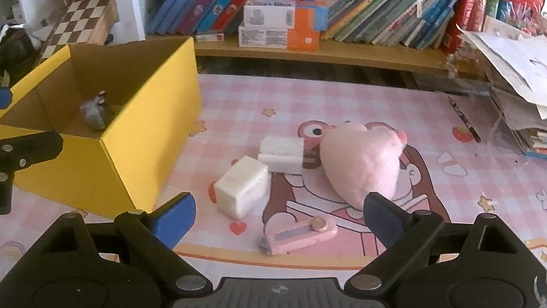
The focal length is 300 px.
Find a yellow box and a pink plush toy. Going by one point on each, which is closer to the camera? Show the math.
Yellow box: at (111, 172), depth ≈ 22.1 cm
Pink plush toy: at (359, 159), depth ≈ 26.3 cm
Compare the depths: 22.1 < 26.3
Closer: yellow box
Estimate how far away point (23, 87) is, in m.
0.30
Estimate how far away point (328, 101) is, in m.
0.46
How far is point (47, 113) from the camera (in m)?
0.35
